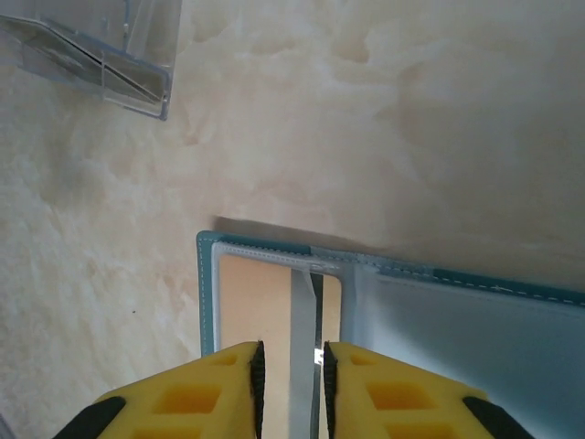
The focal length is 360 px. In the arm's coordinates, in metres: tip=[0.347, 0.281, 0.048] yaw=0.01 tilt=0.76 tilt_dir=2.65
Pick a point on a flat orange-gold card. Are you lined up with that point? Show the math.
Flat orange-gold card: pixel (255, 296)
Going straight down, the gripper lands at: (349, 326)
Gap right in the image: about -0.041 m
Gap up in the image: about 0.002 m
Image right, in the arm's axes = (cos(yaw), sin(yaw)) = (cos(0.01), sin(0.01)) = (1.000, 0.010)
Image up, in the arm's axes = (-sin(yaw), cos(yaw)) = (-0.010, 1.000)
Move = gap right * image right + gap up * image up = -0.041 * (1.000, 0.010) + 0.002 * (-0.010, 1.000) = (-0.041, 0.002) m
Target = tip + move = (0.347, 0.281) + (-0.041, 0.002) = (0.306, 0.283) m
Length of the move = sqrt((-0.041)^2 + 0.002^2) = 0.041 m
Lined up (within 0.02 m)? 0.041 >= 0.02, so no
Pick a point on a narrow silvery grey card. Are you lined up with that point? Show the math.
Narrow silvery grey card: pixel (303, 302)
Going straight down, the gripper lands at: (349, 326)
Gap right in the image: about -0.019 m
Gap up in the image: about 0.004 m
Image right, in the arm's axes = (cos(yaw), sin(yaw)) = (cos(0.01), sin(0.01)) = (1.000, 0.010)
Image up, in the arm's axes = (-sin(yaw), cos(yaw)) = (-0.010, 1.000)
Move = gap right * image right + gap up * image up = -0.019 * (1.000, 0.010) + 0.004 * (-0.010, 1.000) = (-0.019, 0.004) m
Target = tip + move = (0.347, 0.281) + (-0.019, 0.004) = (0.328, 0.285) m
Length of the move = sqrt((-0.019)^2 + 0.004^2) = 0.019 m
Lined up (within 0.02 m)? 0.019 < 0.02, so yes
